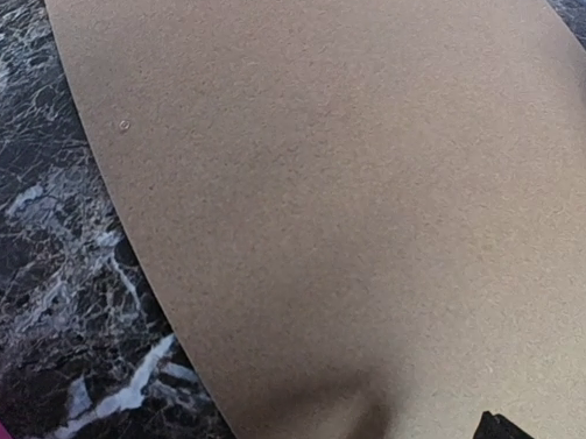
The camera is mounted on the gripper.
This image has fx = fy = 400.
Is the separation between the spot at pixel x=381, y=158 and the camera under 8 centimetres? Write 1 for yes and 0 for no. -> 0
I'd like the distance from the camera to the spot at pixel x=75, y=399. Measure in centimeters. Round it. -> 10 centimetres
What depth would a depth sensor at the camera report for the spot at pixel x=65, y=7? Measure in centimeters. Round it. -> 14 centimetres
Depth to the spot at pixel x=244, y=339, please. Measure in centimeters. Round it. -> 12 centimetres
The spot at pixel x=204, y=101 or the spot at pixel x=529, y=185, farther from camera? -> the spot at pixel x=529, y=185
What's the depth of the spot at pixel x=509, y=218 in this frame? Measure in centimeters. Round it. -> 15 centimetres
